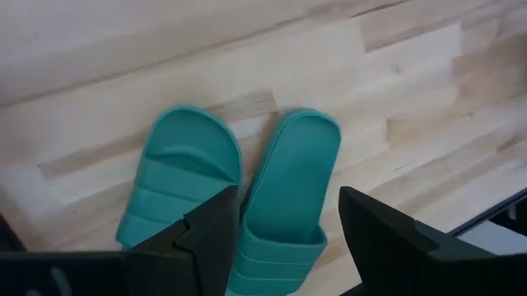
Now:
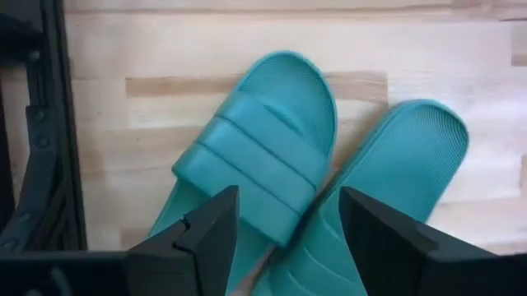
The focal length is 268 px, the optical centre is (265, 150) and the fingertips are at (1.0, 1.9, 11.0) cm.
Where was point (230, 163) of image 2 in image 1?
[158, 220]
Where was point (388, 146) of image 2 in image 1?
[284, 151]
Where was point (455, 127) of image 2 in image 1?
[329, 126]
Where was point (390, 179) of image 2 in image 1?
[292, 174]
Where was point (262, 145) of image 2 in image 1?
[181, 195]
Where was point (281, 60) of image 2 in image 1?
[175, 114]
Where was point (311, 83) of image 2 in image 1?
[207, 125]
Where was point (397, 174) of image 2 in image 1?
[296, 169]
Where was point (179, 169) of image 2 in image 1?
[122, 239]
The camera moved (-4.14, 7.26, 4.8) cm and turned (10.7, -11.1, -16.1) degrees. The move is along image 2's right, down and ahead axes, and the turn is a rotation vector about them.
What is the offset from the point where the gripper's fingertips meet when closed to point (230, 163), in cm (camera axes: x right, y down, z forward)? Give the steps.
Same point in image 1: (158, 220)
Lens distortion: small
Corrected for the turn = (158, 220) rotated by (-10.7, 11.1, 16.1) degrees = (188, 244)
Disparity in y = 244 - 163 = 81 px
Pixels from centre = 244 - 150 = 94 px
Depth = (focal length · move down - pixels from centre · move ahead) / disparity = (268 · 7.26 - 94 · 4.8) / 81 = (1945.68 - 451.2) / 81 = 1494.48 / 81 = 18.5 cm
Right of the camera = (x - centre x) · depth / focal length = (230 - 265) · 18.5 / 268 = -2.4 cm
Down from the camera = (y - centre y) · depth / focal length = (163 - 150) · 18.5 / 268 = 0.9 cm
Offset = (right, down, depth) - fingertips = (-2.4, 0.9, 18.5) - (1.0, 1.9, 11.0) = (-3.4, -1.0, 7.5) cm
If I closed now, would that point be between the fingertips? no
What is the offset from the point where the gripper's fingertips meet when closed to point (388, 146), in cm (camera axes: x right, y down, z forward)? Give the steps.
Same point in image 1: (284, 151)
Lens distortion: small
Corrected for the turn = (284, 151) rotated by (-10.7, 11.1, 16.1) degrees = (330, 215)
Disparity in y = 215 - 146 = 69 px
Pixels from centre = 215 - 150 = 65 px
Depth = (focal length · move down - pixels from centre · move ahead) / disparity = (268 · 7.26 - 65 · 4.8) / 69 = (1945.68 - 312) / 69 = 1633.68 / 69 = 23.7 cm
Right of the camera = (x - centre x) · depth / focal length = (388 - 265) · 23.7 / 268 = 10.9 cm
Down from the camera = (y - centre y) · depth / focal length = (146 - 150) · 23.7 / 268 = -0.4 cm
Offset = (right, down, depth) - fingertips = (10.9, -0.4, 23.7) - (1.0, 1.9, 11.0) = (9.9, -2.3, 12.7) cm
If I closed now, would that point be between the fingertips? no
